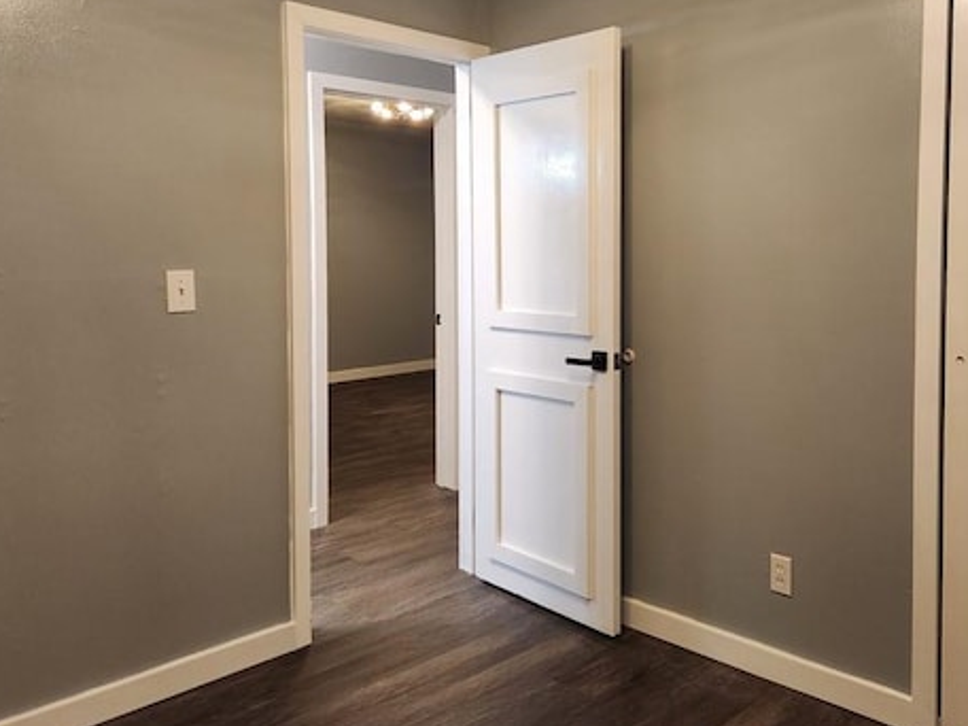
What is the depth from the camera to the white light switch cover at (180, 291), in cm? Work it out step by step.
Opposite edges: (180, 269), (180, 313)
Physical size across the view ≈ 13.2 cm
Size in pixels = 313 - 269 = 44 px
Focal length ≈ 800 px
Depth = focal length × physical size / size in pixels = 800 × 13.2 / 44 = 240.0 cm
